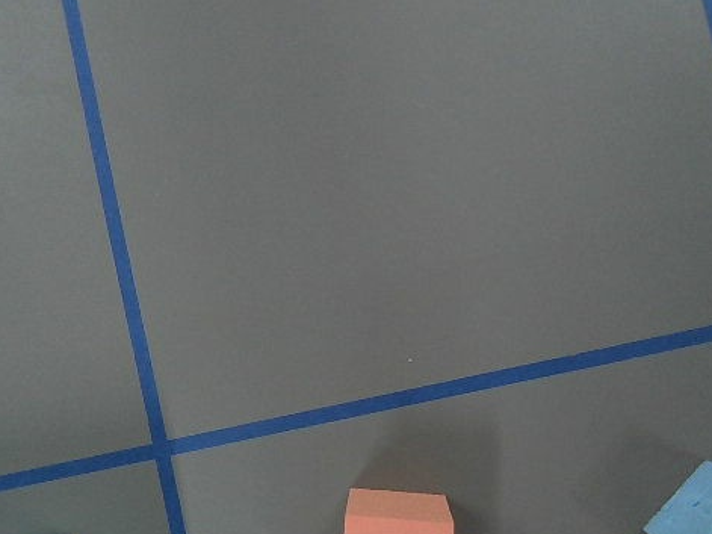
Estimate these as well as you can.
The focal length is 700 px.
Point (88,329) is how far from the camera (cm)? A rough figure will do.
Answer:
About 45 cm.
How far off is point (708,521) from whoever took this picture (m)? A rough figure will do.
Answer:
0.39 m or so.
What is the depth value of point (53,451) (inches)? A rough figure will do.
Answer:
It's 18 in away.
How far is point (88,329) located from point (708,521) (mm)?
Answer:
Approximately 388 mm.
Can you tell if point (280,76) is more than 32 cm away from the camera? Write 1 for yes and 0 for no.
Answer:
1
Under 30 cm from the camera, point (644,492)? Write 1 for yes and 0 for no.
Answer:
0
